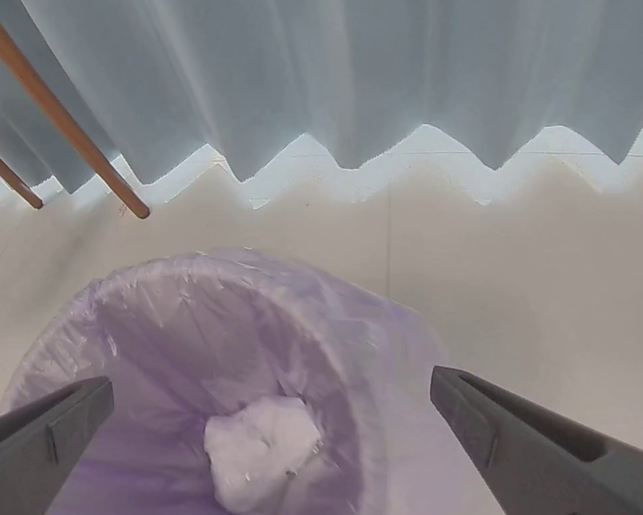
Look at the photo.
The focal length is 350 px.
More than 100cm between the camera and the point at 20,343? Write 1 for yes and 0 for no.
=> 0
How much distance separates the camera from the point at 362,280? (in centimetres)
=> 43.5cm
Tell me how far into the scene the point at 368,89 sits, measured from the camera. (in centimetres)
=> 38.6cm
